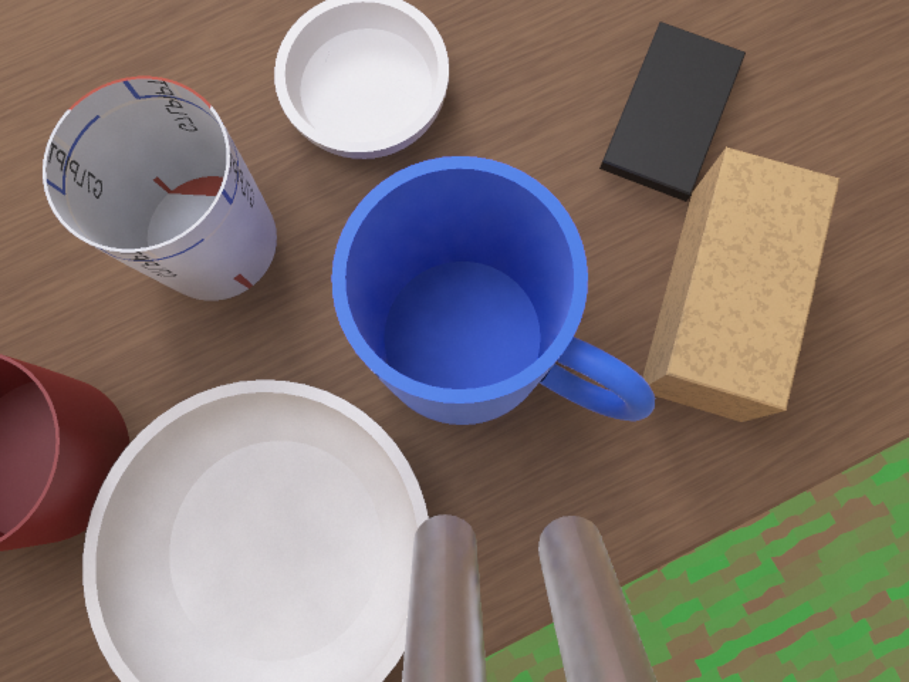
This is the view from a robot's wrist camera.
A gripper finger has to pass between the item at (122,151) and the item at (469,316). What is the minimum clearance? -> 48 millimetres
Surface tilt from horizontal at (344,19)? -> 74 degrees
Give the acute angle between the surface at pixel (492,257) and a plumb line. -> 2 degrees
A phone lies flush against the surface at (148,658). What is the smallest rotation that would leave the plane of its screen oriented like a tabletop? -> 66 degrees
